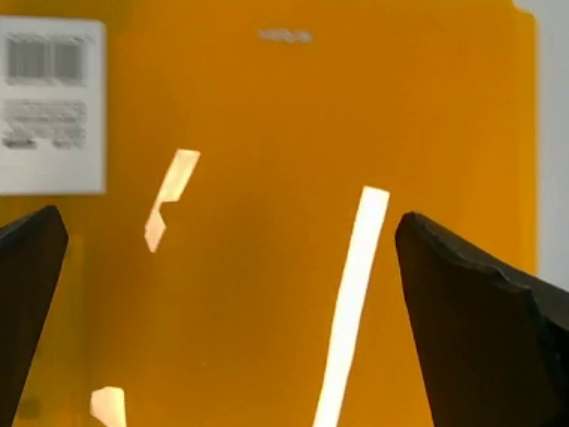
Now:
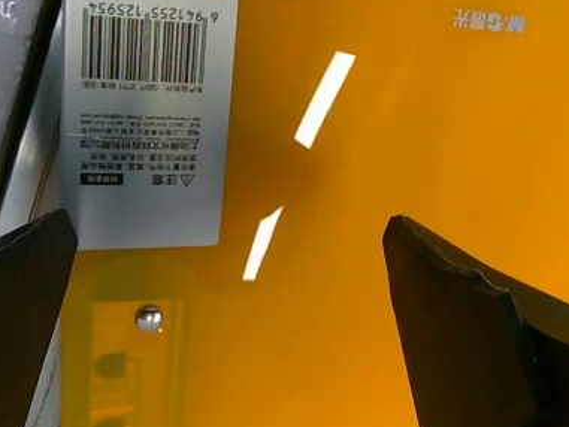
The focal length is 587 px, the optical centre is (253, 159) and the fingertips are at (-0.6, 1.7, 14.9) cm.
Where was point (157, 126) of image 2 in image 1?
[56, 109]
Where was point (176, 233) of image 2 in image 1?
[73, 182]
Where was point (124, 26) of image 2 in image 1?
[31, 46]
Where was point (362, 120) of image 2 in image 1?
[200, 106]
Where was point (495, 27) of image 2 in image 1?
[289, 40]
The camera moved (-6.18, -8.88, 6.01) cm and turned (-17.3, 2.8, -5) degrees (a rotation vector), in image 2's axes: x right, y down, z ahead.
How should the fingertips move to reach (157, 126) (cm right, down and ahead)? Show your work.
In image 1: (56, 109)
Lens distortion: small
With the camera's turn undone = (56, 109) rotated by (17.3, -2.8, 5) degrees = (20, -104)
Shift in y = -104 − 126 = -230 px
Pixels from centre = -104 − 159 = -263 px
Depth = (focal length × move down − pixels from centre × move ahead) / shift = (587 × (-8.88) − (-263) × 6.01) / (-230) = (-5212.56 − (-1580.63)) / (-230) = -3631.93 / (-230) = 15.8 cm
Right of the camera = (x − centre x) × depth / focal length = (157 − 253) × 15.8 / 587 = -2.6 cm
Down from the camera = (y − centre y) × depth / focal length = (126 − 159) × 15.8 / 587 = -0.9 cm
From the fingertips = (right, down, depth) − fingertips = (-2.6, -0.9, 15.8) − (-0.6, 1.7, 14.9) = (-2.0, -2.6, 0.9) cm
Would the fingertips close on that exact spot? no
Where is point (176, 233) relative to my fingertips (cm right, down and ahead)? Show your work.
In image 1: (73, 182)
Lens distortion: small
With the camera's turn undone = (73, 182) rotated by (17.3, -2.8, 5) degrees = (40, -18)
Shift in y = -18 − 233 = -251 px
Pixels from centre = -18 − 159 = -177 px
Depth = (focal length × move down − pixels from centre × move ahead) / shift = (587 × (-8.88) − (-177) × 6.01) / (-251) = (-5212.56 − (-1063.77)) / (-251) = -4148.79 / (-251) = 16.5 cm
Right of the camera = (x − centre x) × depth / focal length = (176 − 253) × 16.5 / 587 = -2.2 cm
Down from the camera = (y − centre y) × depth / focal length = (233 − 159) × 16.5 / 587 = 2.1 cm
From the fingertips = (right, down, depth) − fingertips = (-2.2, 2.1, 16.5) − (-0.6, 1.7, 14.9) = (-1.6, 0.4, 1.6) cm
Would the fingertips close on that exact spot? maybe
